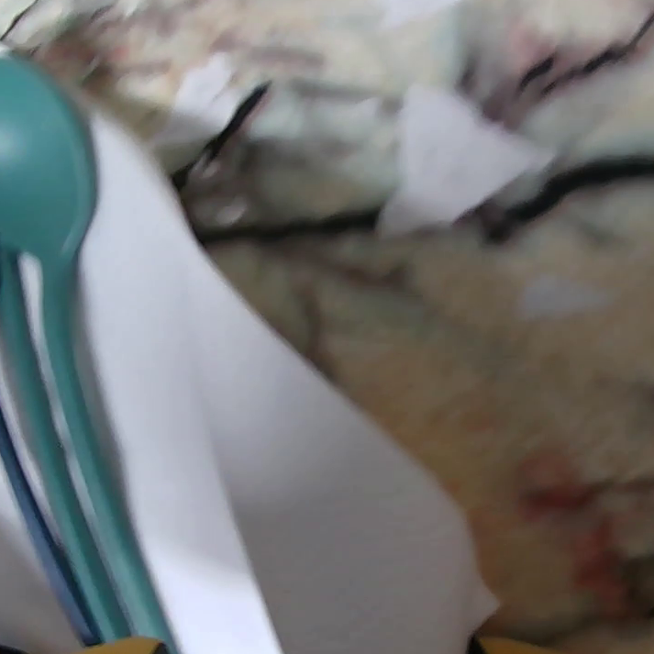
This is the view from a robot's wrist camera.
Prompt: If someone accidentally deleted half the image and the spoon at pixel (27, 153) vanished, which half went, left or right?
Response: left

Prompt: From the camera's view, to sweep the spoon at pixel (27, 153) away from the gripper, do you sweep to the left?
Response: yes

